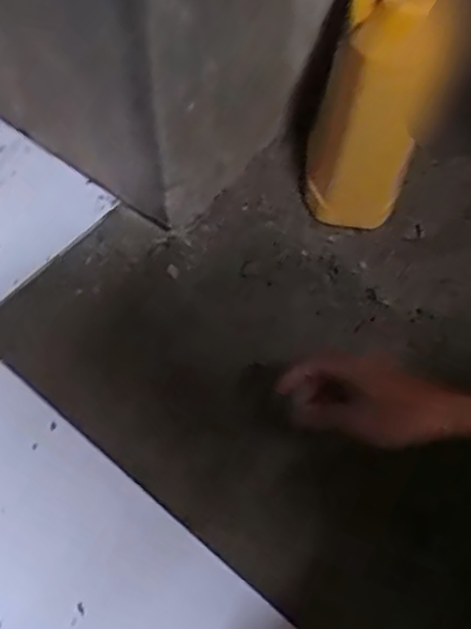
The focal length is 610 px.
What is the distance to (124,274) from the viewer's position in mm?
714

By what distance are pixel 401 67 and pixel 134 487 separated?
0.497 m

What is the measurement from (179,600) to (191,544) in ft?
0.161

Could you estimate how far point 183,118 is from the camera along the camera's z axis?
2.157 feet

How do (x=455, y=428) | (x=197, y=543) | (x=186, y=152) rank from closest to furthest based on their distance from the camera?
(x=455, y=428), (x=197, y=543), (x=186, y=152)

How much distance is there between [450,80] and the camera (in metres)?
0.671

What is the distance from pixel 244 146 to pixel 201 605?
0.501m

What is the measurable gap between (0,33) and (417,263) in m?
0.553

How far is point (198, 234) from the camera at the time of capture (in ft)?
2.432

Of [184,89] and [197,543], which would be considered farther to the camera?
[184,89]

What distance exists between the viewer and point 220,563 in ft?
1.770

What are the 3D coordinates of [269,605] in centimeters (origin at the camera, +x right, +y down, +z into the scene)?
(2.9, 25.4, 52.4)

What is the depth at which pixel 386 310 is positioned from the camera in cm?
72.8

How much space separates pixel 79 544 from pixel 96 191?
431 millimetres

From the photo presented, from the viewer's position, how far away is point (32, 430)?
596 millimetres

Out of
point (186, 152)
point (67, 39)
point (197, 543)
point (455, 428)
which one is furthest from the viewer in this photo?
point (186, 152)

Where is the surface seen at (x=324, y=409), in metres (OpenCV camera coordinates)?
(0.074, 0.081, 0.522)

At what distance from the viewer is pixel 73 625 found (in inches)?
19.97

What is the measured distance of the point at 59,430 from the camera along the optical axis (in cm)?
59.9

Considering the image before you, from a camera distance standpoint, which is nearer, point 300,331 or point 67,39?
point 67,39

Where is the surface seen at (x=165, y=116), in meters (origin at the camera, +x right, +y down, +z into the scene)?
(-0.074, -0.204, 0.640)

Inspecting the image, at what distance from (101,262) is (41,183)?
15.1cm

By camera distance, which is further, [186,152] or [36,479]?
[186,152]
